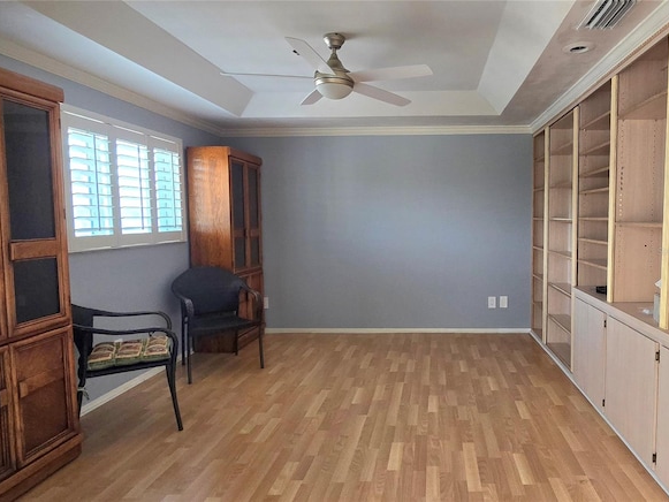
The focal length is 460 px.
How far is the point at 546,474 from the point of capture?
2.27 m

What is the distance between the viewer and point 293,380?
3.66 m

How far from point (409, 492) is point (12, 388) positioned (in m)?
1.86

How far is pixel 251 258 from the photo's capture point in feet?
15.9

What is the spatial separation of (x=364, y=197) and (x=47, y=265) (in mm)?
3338

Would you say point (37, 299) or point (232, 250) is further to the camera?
point (232, 250)

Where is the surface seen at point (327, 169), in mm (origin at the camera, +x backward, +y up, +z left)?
(-5054, 885, 76)

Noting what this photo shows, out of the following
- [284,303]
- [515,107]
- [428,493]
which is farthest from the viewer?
[284,303]

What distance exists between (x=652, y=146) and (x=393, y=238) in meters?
2.66

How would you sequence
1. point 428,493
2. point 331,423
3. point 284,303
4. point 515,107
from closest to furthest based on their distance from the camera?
point 428,493 < point 331,423 < point 515,107 < point 284,303

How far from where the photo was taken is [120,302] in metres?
3.35

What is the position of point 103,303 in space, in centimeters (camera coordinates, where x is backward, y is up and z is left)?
(-317, -36, 159)

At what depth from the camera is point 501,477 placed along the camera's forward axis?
226 centimetres

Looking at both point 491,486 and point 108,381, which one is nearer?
point 491,486

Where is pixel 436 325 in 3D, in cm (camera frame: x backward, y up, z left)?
(-508, -81, -112)

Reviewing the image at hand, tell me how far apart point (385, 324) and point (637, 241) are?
2.80 m

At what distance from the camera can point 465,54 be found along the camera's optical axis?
3321mm

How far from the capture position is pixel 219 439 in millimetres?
2703

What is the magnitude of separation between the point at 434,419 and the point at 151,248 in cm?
251

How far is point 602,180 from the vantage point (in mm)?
3592

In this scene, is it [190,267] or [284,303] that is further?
[284,303]

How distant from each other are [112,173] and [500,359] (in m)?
3.47

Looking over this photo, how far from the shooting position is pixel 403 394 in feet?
10.9
